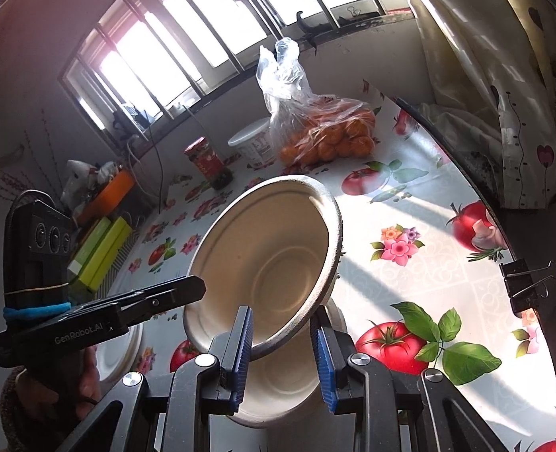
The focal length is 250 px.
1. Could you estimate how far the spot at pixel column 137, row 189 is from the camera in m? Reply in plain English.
The distance between the camera and the spot at pixel column 137, row 189 comes out to 0.843 meters.
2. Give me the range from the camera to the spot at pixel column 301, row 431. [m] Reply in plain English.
Relative to the camera, the spot at pixel column 301, row 431 sits at a depth of 0.152 meters.
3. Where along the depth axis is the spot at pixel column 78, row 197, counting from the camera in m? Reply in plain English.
From the lens, the spot at pixel column 78, row 197 is about 0.725 meters away.
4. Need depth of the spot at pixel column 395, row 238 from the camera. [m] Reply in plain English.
The distance between the lens and the spot at pixel column 395, row 238 is 0.249 meters.
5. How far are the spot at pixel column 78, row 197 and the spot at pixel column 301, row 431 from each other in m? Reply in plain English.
The Euclidean distance from the spot at pixel column 78, row 197 to the spot at pixel column 301, row 431 measures 1.034 meters.
